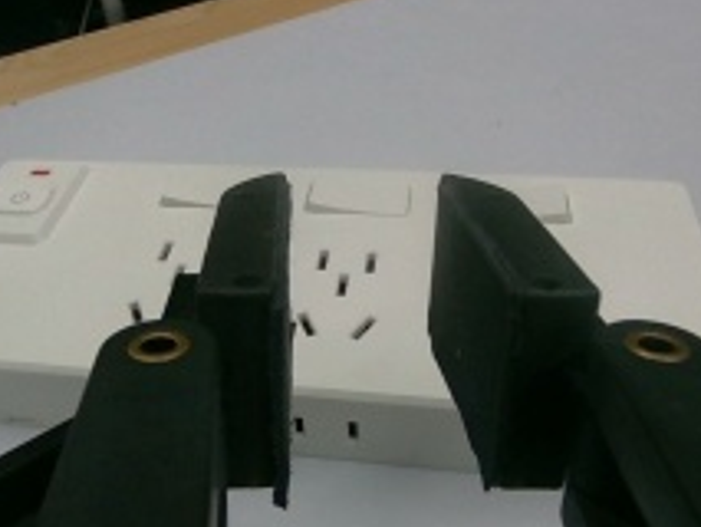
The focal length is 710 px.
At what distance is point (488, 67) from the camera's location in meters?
0.32

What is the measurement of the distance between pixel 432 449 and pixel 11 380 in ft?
0.34

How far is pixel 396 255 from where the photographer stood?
0.19m

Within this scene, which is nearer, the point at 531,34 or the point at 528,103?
the point at 528,103

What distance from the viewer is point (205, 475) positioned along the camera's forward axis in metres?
0.06

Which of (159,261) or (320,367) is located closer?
(320,367)

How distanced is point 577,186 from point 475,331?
13.1 centimetres

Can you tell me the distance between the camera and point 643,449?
0.07 meters

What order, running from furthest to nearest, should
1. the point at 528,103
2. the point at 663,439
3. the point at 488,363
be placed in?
the point at 528,103
the point at 488,363
the point at 663,439

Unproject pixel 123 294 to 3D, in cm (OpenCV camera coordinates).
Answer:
(-6.0, 0.8, 18.3)

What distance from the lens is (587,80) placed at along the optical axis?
1.002 feet

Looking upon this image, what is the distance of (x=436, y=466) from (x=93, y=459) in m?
0.12

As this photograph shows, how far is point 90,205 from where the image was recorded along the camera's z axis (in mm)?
211

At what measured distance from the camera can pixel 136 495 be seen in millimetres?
56

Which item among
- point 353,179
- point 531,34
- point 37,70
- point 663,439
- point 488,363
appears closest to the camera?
point 663,439

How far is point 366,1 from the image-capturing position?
383mm

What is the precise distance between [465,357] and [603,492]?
0.085ft

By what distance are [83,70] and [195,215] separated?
211 millimetres

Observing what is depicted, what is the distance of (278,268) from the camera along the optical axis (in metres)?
0.09

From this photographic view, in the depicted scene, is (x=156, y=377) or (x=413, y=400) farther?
(x=413, y=400)

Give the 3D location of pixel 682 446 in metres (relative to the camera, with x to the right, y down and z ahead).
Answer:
(0.029, 0.016, 0.063)

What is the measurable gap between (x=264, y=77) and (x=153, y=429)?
0.28 meters

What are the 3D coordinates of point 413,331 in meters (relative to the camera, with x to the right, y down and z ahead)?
(0.015, 0.016, 0.171)
